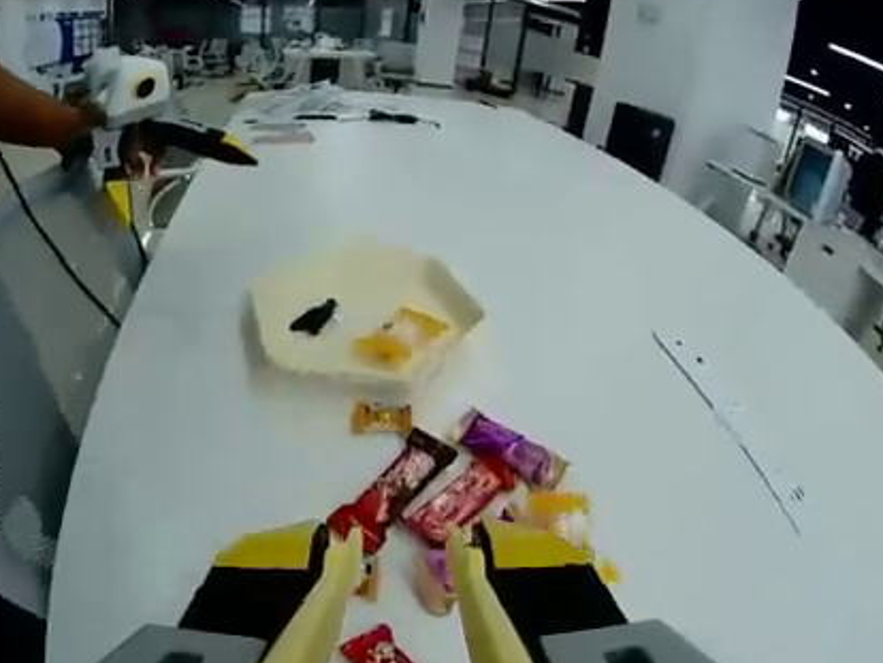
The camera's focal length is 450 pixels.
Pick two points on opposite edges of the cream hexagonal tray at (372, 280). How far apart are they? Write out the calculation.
Actual size ≈ 20.8 cm
Edge pixels: (253, 302), (475, 325)
Size in pixels = √((475 − 253)² + (325 − 302)²) = 223 px
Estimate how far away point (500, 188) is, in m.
0.82
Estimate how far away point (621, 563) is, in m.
0.25
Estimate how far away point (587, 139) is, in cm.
315.4
